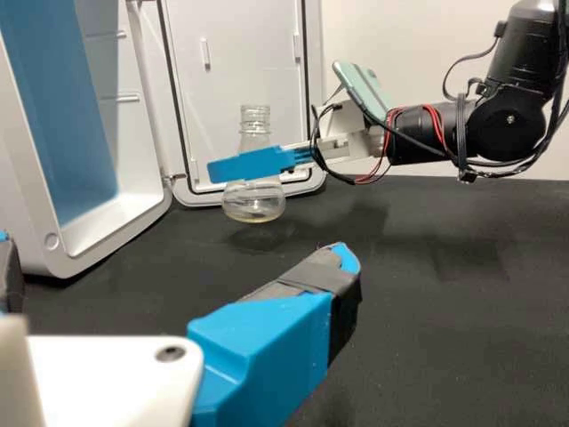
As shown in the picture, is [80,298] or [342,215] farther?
[342,215]

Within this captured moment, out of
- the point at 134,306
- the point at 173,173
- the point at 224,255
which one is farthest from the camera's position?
the point at 173,173

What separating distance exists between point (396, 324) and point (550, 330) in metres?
0.126

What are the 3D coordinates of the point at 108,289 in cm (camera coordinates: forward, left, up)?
(45.4, 19.8, -8.4)

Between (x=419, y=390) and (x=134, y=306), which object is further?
(x=134, y=306)

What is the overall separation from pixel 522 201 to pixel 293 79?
1.318 ft

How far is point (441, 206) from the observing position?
2.027 ft

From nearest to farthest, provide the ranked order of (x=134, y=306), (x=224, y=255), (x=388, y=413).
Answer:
(x=388, y=413), (x=134, y=306), (x=224, y=255)

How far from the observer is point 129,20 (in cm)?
57.7

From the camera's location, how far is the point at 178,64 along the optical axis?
62.1 cm

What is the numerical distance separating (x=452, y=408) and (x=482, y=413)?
18 mm

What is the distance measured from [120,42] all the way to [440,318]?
56.1cm

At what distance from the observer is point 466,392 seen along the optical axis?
0.289 m

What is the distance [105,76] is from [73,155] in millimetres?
133

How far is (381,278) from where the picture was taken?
436 mm

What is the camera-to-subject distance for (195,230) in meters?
0.594

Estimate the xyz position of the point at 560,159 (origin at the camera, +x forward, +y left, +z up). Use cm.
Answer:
(70.5, -48.5, 9.6)

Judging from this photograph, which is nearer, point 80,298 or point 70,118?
point 80,298

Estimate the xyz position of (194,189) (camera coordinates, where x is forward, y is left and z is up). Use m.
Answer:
(0.683, 0.152, 0.045)

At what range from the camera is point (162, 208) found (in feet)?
2.150

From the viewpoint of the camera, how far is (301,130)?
67.7 cm

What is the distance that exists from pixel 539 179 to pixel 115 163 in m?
0.724

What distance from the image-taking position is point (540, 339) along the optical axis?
336 mm
